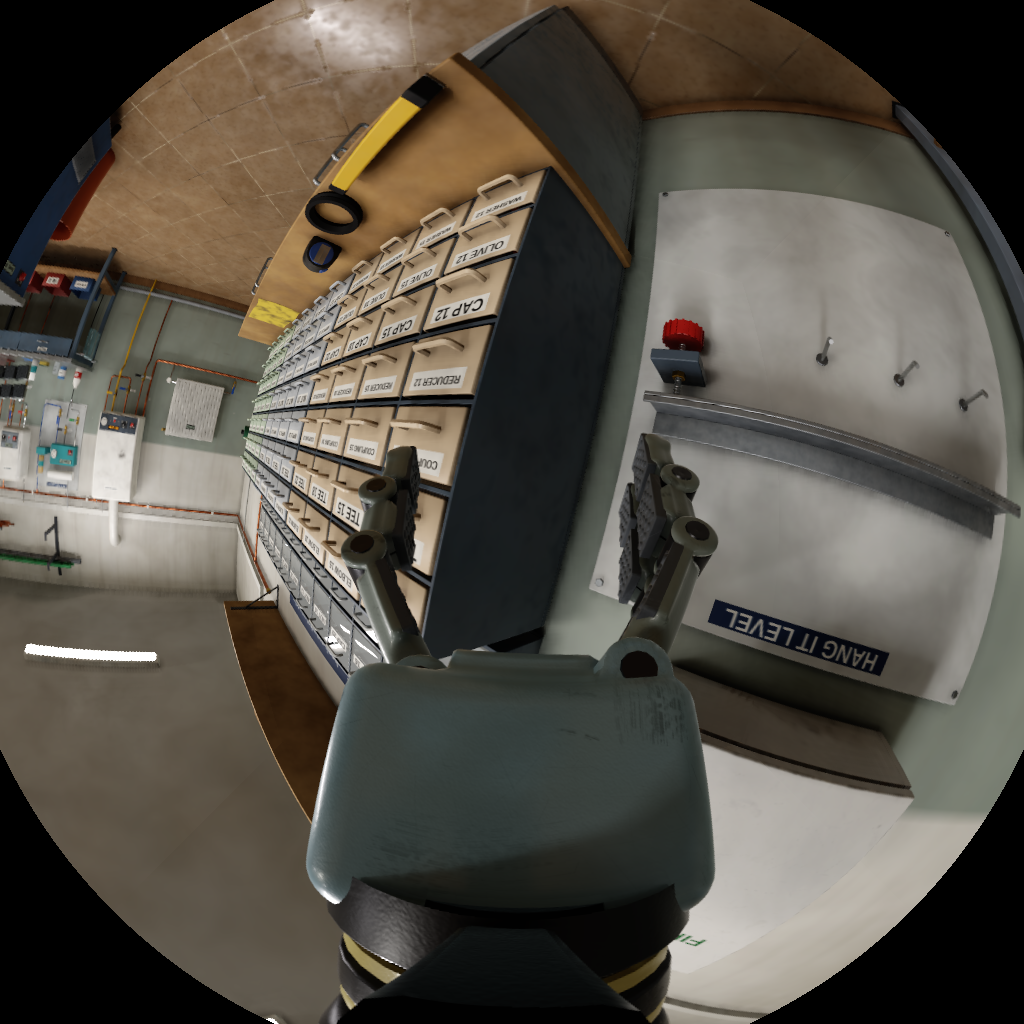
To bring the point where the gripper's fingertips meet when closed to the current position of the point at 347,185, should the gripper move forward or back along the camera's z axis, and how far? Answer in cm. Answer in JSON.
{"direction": "forward", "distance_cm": 12.3}

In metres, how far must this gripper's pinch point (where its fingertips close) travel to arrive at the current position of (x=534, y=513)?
0.26

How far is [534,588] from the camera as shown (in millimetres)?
441

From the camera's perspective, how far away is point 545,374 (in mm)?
353

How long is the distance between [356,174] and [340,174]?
2.4 centimetres

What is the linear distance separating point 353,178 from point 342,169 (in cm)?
2.3

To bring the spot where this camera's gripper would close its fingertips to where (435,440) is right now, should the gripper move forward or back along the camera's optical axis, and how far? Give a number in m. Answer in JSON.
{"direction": "forward", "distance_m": 0.168}

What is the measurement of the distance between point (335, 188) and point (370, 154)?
0.10 metres

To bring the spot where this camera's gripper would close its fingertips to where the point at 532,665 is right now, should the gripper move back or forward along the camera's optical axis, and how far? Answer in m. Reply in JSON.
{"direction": "back", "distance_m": 0.085}

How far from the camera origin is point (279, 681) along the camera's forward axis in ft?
3.10

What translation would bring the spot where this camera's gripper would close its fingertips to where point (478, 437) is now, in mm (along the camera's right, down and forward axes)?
(-36, -51, 156)

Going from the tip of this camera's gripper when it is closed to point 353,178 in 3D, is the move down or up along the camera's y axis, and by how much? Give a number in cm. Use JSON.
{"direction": "up", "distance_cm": 42.1}

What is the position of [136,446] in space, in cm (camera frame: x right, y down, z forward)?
(-302.8, -52.8, 148.6)

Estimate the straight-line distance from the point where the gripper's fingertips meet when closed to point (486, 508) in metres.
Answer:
0.19

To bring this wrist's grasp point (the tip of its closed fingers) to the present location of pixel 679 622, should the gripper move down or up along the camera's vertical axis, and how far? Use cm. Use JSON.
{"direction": "down", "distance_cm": 4.3}

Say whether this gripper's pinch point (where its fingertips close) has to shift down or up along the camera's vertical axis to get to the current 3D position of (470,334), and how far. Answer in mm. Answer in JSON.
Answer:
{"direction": "up", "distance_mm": 157}

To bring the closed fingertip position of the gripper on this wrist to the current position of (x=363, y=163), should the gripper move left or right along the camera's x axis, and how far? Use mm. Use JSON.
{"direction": "left", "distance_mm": 188}

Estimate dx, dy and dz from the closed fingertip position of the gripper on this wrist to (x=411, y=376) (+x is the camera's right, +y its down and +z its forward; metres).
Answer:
(-0.119, -0.137, 0.209)

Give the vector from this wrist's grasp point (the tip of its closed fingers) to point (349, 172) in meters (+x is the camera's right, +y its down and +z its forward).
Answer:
(-0.214, -0.420, 0.098)

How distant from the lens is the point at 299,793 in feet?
1.79
